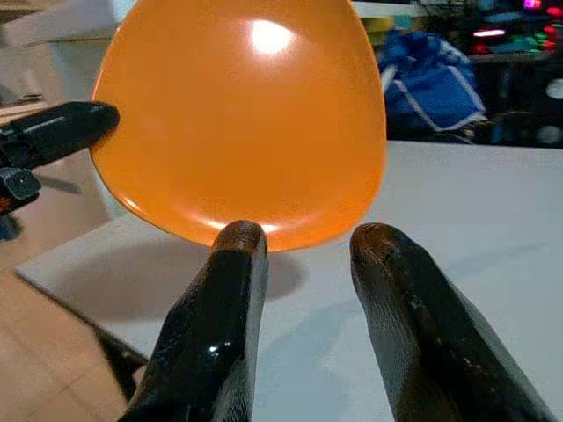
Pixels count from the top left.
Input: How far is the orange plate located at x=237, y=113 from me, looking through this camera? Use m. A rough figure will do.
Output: 0.26
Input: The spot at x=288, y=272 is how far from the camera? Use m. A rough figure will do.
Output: 0.38
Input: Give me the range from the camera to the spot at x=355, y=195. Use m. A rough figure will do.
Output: 0.28
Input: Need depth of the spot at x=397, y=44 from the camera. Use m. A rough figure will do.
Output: 0.85
